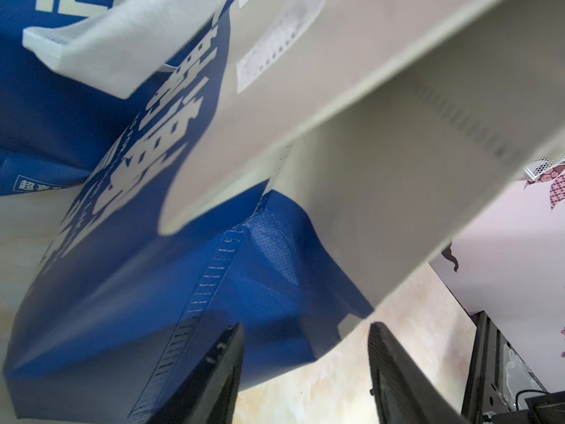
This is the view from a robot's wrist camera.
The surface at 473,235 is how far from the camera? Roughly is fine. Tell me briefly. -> Maybe 0.55m.
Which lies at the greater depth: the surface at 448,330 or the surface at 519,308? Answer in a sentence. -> The surface at 519,308 is deeper.
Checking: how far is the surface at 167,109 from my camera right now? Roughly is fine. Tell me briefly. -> 0.10m, roughly.
